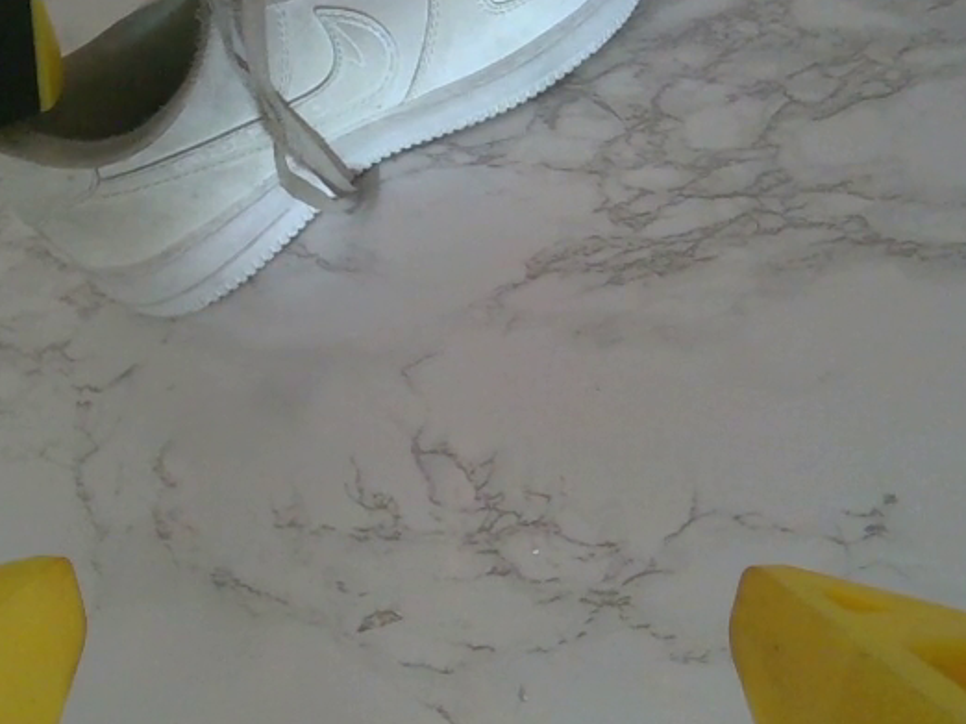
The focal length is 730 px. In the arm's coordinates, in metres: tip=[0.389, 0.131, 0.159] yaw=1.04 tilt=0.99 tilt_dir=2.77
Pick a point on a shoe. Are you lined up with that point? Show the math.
Shoe: at (367, 73)
Going straight down, the gripper lands at: (531, 688)
Offset right in the image ≈ -0.035 m
Offset up in the image ≈ 0.198 m
Image right, in the arm's axes = (cos(yaw), sin(yaw)) = (cos(1.04), sin(1.04)) = (0.506, 0.862)
Image up, in the arm's axes = (-sin(yaw), cos(yaw)) = (-0.862, 0.506)
Move = offset right × image right + offset up × image up = -0.035 × (0.506, 0.862) + 0.198 × (-0.862, 0.506) = (-0.188, 0.070) m
Goal = tip + move = (0.389, 0.131) + (-0.188, 0.070) = (0.201, 0.201) m
Distance to move = √((-0.188)² + 0.070²) = 0.201 m
Lined up (within 0.02 m)? 0.201 ≥ 0.02, so no
